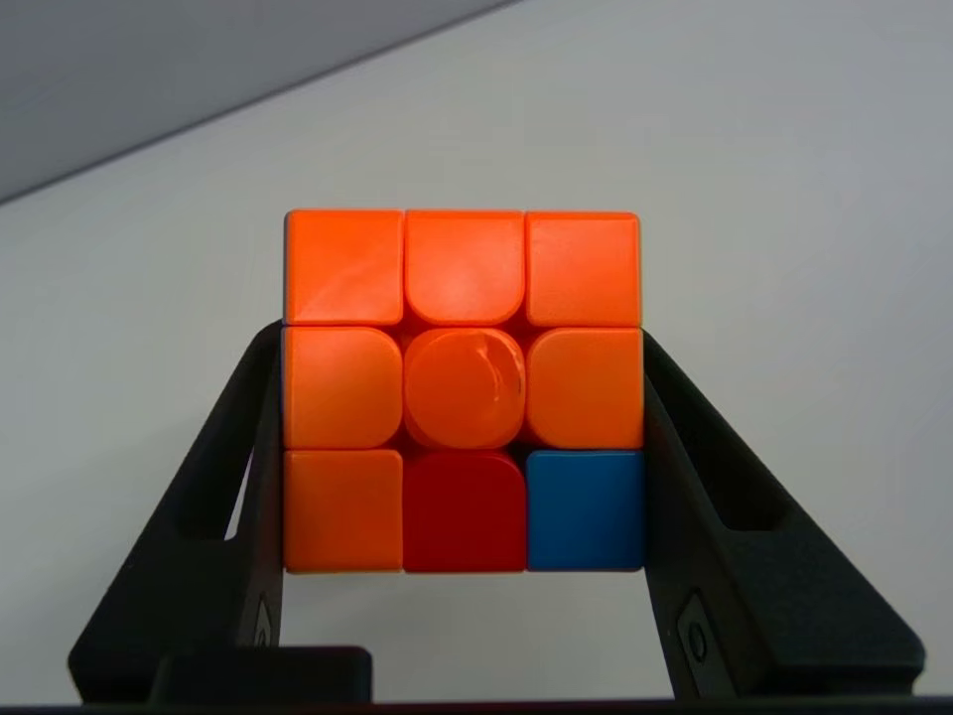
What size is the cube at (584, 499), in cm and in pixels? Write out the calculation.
Actual size ≈ 1.9 cm
Edge pixels: (584, 452), (584, 569)
Size in pixels = 569 - 452 = 117 px
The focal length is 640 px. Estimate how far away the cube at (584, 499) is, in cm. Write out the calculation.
Depth = focal length × actual size / size in pixels = 640 × 1.9 / 117 = 10.4 cm
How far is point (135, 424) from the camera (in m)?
0.222
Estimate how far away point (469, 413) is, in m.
0.102
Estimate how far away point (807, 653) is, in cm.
6.6
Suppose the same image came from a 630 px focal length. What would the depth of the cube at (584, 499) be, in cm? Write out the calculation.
Depth = focal length × actual size / size in pixels = 630 × 1.9 / 117 = 10.2 cm
